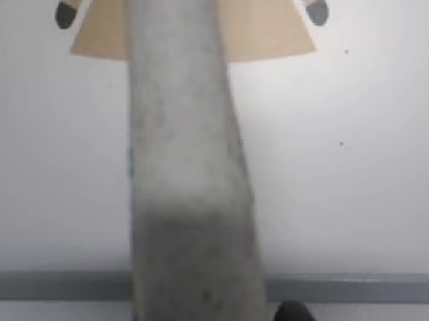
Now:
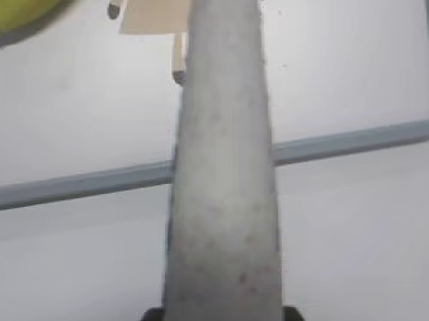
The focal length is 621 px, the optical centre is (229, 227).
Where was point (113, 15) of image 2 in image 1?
[65, 22]
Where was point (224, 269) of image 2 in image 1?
moved
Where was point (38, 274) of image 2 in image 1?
out of view
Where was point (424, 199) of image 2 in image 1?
out of view
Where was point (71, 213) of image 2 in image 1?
out of view
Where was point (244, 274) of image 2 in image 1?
moved
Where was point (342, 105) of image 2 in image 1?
out of view
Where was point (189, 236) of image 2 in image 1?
moved
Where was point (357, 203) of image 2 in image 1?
out of view
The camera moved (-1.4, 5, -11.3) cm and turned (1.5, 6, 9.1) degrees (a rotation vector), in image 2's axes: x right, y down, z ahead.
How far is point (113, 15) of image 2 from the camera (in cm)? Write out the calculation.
In image 1: (65, 22)
Lens distortion: small
Corrected for the turn = (65, 22) rotated by (-1.5, -6, -9.1) degrees = (-35, 67)
Shift in x = -35 − 113 = -148 px
Pixels from centre = -35 − 229 = -264 px
Depth = (focal length × move right − pixels from centre × move ahead) ÷ shift = (621 × (-1.4) − (-264) × (-11.3)) ÷ (-148) = (-869.4 − 2983.2) ÷ (-148) = -3852.6 ÷ (-148) = 26.0 cm
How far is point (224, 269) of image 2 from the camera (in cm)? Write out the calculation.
In image 1: it moved, so can't triangulate
Depth by eye ≈ 8.6 cm
